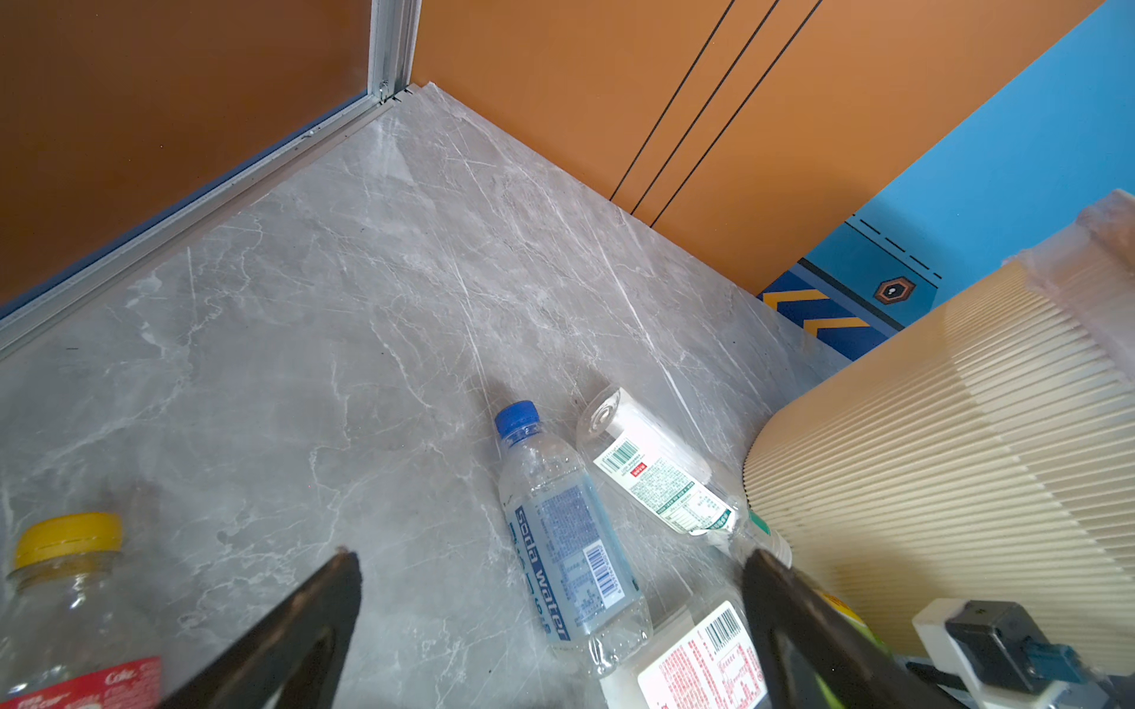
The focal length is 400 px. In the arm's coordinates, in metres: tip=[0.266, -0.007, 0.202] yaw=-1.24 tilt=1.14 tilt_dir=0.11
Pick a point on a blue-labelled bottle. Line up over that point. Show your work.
Blue-labelled bottle: pixel (589, 599)
Spot straight below the gripper: (412, 626)
Gap right in the picture ≈ 0.089 m
Gap up in the picture ≈ 0.011 m
Picture right, in the arm's axes = (cos(yaw), sin(yaw)) = (cos(-1.24), sin(-1.24)) = (0.325, -0.946)
Picture up, in the arm's axes = (-sin(yaw), cos(yaw)) = (0.946, 0.325)
Move = gap right * picture right + gap up * picture up = 0.089 * (0.325, -0.946) + 0.011 * (0.946, 0.325) = (0.039, -0.081) m
Target = tip + move = (0.266, -0.007) + (0.039, -0.081) = (0.305, -0.088) m
Length of the move = sqrt(0.039^2 + (-0.081)^2) = 0.090 m
Lined up before moving (within 0.02 m)? 0.090 >= 0.02, so no
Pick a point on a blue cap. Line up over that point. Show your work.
Blue cap: pixel (518, 415)
Spot straight below the gripper: (412, 626)
Gap right in the picture ≈ 0.045 m
Gap up in the picture ≈ 0.119 m
Picture right, in the arm's axes = (cos(yaw), sin(yaw)) = (cos(-1.24), sin(-1.24)) = (0.325, -0.946)
Picture up, in the arm's axes = (-sin(yaw), cos(yaw)) = (0.946, 0.325)
Move = gap right * picture right + gap up * picture up = 0.045 * (0.325, -0.946) + 0.119 * (0.946, 0.325) = (0.127, -0.004) m
Target = tip + move = (0.266, -0.007) + (0.127, -0.004) = (0.393, -0.011) m
Length of the move = sqrt(0.127^2 + (-0.004)^2) = 0.127 m
Lined up before moving (within 0.02 m)? 0.127 >= 0.02, so no
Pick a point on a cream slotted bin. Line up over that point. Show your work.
Cream slotted bin: pixel (943, 476)
Spot straight below the gripper: (412, 626)
Gap right in the picture ≈ 0.302 m
Gap up in the picture ≈ 0.072 m
Picture right, in the arm's axes = (cos(yaw), sin(yaw)) = (cos(-1.24), sin(-1.24)) = (0.325, -0.946)
Picture up, in the arm's axes = (-sin(yaw), cos(yaw)) = (0.946, 0.325)
Move = gap right * picture right + gap up * picture up = 0.302 * (0.325, -0.946) + 0.072 * (0.946, 0.325) = (0.166, -0.262) m
Target = tip + move = (0.266, -0.007) + (0.166, -0.262) = (0.432, -0.269) m
Length of the move = sqrt(0.166^2 + (-0.262)^2) = 0.310 m
Lined up before moving (within 0.02 m)? 0.310 >= 0.02, so no
